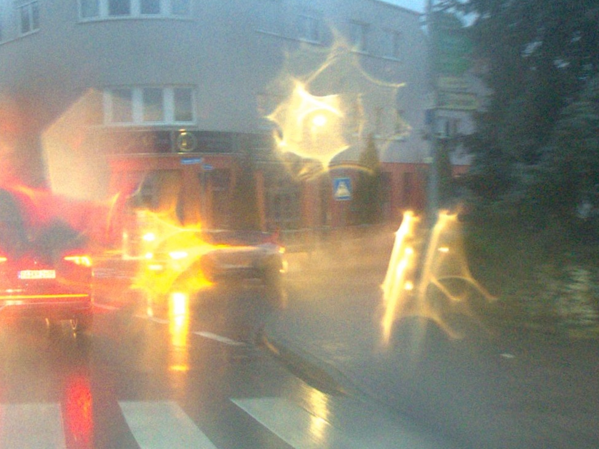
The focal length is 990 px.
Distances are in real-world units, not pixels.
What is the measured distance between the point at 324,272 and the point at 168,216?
611 cm

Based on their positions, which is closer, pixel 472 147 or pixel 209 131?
pixel 472 147

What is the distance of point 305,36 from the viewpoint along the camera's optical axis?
40248 mm

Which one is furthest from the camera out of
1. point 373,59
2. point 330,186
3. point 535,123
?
point 373,59

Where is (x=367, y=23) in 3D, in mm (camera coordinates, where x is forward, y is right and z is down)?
(44489, 2995, -8555)

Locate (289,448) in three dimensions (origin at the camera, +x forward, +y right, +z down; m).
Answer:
(7.16, -0.07, 1.54)

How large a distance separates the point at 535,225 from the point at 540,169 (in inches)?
47.9

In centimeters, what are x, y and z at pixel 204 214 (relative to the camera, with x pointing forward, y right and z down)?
(3469, -335, -32)

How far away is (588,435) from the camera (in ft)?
23.4

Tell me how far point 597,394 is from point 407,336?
3.88m

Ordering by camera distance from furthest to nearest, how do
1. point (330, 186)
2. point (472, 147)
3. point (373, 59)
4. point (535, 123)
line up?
point (373, 59), point (330, 186), point (472, 147), point (535, 123)

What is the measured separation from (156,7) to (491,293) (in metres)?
20.7

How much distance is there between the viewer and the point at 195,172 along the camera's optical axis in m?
31.8

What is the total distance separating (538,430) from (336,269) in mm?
29758

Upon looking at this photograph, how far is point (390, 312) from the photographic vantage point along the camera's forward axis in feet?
48.7

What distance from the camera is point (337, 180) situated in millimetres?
36072

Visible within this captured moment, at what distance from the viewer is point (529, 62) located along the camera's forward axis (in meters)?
17.5

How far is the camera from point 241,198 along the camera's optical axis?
34.7 m

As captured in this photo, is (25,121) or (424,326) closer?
(424,326)

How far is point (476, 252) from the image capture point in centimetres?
1708

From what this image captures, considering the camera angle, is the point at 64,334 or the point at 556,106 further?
the point at 556,106

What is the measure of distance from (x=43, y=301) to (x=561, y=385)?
7107mm

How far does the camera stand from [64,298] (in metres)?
13.2
